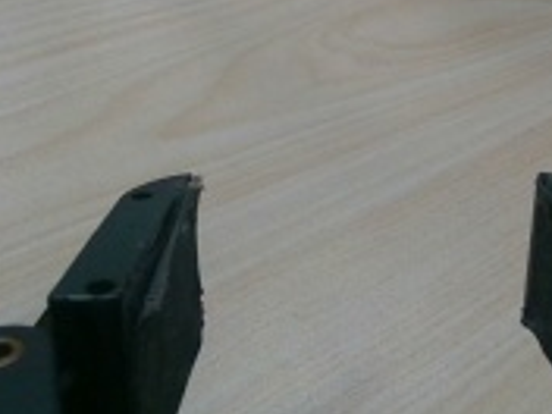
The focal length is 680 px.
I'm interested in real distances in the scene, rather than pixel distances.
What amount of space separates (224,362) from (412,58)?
140 millimetres

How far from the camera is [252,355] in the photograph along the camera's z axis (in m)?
0.152

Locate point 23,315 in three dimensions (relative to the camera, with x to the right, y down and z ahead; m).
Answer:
(-0.055, 0.023, 0.152)

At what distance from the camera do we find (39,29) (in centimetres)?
22.3

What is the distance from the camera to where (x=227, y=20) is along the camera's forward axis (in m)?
0.242

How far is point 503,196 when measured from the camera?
19.8cm

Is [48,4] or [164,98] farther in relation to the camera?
[48,4]

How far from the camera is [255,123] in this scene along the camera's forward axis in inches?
8.08

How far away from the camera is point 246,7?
24.9cm

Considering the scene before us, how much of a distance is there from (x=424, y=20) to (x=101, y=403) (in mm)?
224

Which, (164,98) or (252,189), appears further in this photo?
(164,98)

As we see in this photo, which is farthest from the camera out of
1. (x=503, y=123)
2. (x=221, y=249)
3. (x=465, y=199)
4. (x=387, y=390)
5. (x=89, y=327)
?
(x=503, y=123)

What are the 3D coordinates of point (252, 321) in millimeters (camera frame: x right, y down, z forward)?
(-5, 26, 158)

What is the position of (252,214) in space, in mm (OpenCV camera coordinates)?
(-6, 2, 180)

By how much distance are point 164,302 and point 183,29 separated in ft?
0.564

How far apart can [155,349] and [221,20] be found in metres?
0.184

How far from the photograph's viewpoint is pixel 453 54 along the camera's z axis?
24.6 cm

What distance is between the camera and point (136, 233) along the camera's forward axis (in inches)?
3.24

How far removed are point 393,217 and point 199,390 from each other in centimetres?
7.2

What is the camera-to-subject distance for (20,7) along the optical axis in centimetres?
23.0

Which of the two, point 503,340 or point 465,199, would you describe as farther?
point 465,199

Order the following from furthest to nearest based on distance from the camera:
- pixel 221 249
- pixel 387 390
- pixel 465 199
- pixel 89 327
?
1. pixel 465 199
2. pixel 221 249
3. pixel 387 390
4. pixel 89 327
